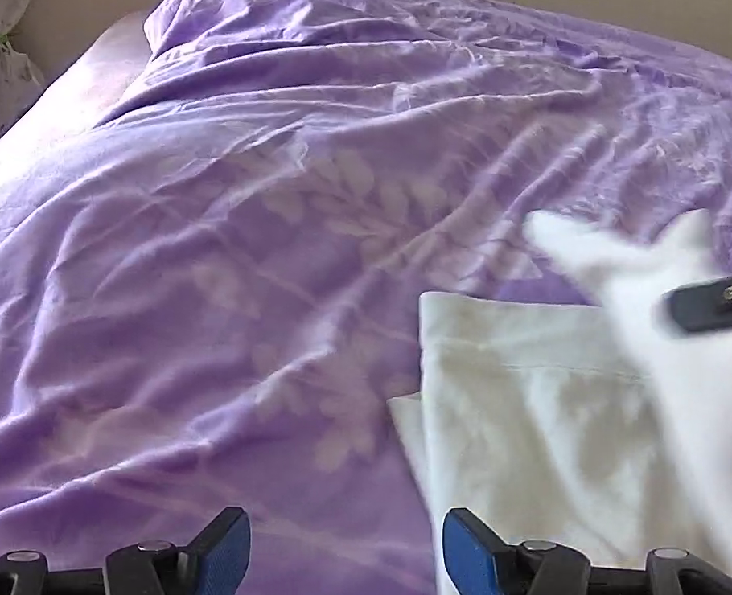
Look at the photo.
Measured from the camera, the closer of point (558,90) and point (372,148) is point (372,148).
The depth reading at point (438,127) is five hundred one millimetres.
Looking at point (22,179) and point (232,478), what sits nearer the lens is point (232,478).
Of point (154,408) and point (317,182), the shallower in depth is point (154,408).
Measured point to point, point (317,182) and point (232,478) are two hundred twenty millimetres apart.
